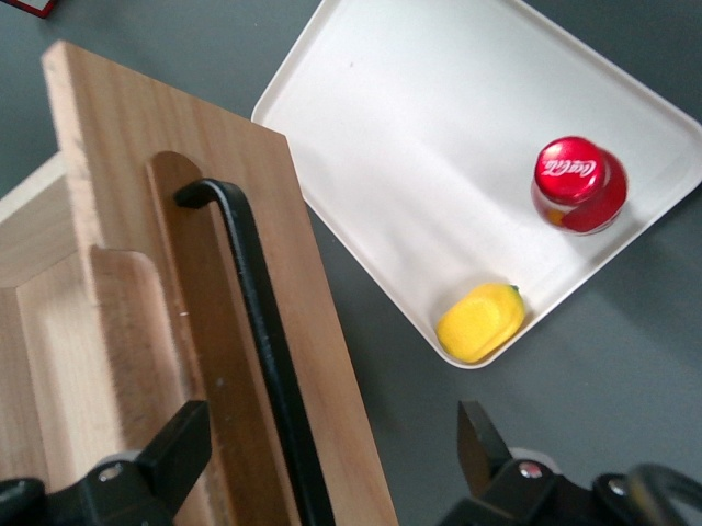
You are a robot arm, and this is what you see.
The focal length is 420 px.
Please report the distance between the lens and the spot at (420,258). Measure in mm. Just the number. 422
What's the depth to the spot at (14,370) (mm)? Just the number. 341
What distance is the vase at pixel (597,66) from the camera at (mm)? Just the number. Not found
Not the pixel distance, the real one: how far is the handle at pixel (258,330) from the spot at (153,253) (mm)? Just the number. 51
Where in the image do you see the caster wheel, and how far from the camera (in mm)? Caster wheel not found
